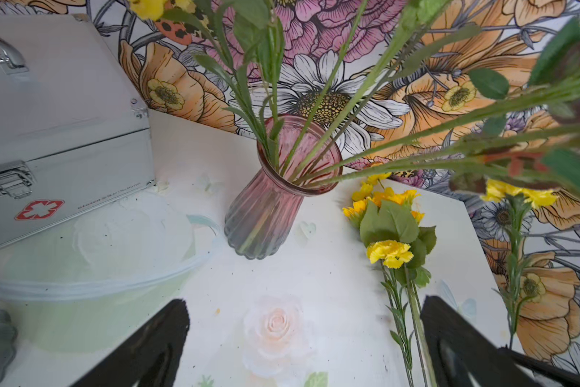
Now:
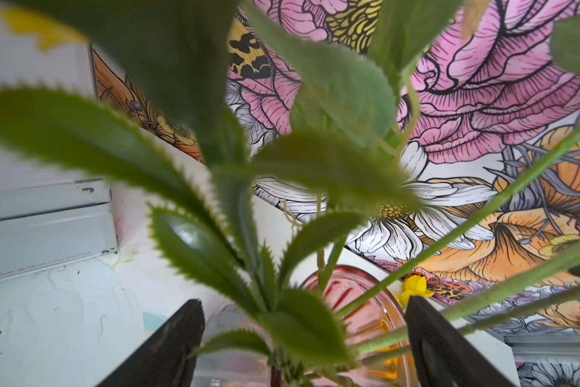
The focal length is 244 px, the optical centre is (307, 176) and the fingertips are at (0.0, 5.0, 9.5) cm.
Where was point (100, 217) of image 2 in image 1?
[146, 142]
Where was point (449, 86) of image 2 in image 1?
[334, 3]
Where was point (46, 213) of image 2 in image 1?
[120, 136]
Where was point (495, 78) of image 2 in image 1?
out of view
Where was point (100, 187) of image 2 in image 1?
[145, 114]
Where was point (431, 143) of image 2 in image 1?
[340, 47]
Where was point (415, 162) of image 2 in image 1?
[336, 65]
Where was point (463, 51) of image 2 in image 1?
out of view
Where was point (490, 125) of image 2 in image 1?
[369, 22]
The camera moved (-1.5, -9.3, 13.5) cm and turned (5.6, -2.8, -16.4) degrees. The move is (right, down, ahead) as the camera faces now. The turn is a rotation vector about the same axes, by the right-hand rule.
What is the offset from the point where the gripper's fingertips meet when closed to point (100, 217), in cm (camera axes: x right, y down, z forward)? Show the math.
Match in image 1: (146, 142)
Lens distortion: small
With the camera's turn undone = (146, 142) rotated by (-5.6, 2.8, 16.4) degrees = (177, 126)
Shift in y = 126 − 217 = -91 px
Pixels from centre = 126 − 176 = -50 px
Depth = (focal length × move down − pixels from centre × move ahead) / shift = (244 × (-9.3) − (-50) × 13.5) / (-91) = (-2269.2 − (-675)) / (-91) = -1594.2 / (-91) = 17.5 cm
Right of the camera ≈ -14.9 cm
Down from the camera ≈ 2.8 cm
Offset = (right, down, depth) − fingertips = (-14.9, 2.8, 17.5) − (0.0, 5.0, 9.5) = (-14.9, -2.2, 8.0) cm
Is that point where the fingertips would close? no
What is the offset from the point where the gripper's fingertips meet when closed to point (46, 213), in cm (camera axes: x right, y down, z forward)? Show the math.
Match in image 1: (120, 136)
Lens distortion: small
With the camera's turn undone = (120, 136) rotated by (-5.6, 2.8, 16.4) degrees = (156, 114)
Shift in x = 156 − 46 = 110 px
Pixels from centre = 156 − 307 = -151 px
Depth = (focal length × move right − pixels from centre × move ahead) / shift = (244 × (-1.5) − (-151) × 13.5) / 110 = (-366 − (-2038.5)) / 110 = 1672.5 / 110 = 15.2 cm
Right of the camera ≈ -16.4 cm
Down from the camera ≈ 2.2 cm
Offset = (right, down, depth) − fingertips = (-16.4, 2.2, 15.2) − (0.0, 5.0, 9.5) = (-16.4, -2.8, 5.7) cm
Is that point where the fingertips would close? no
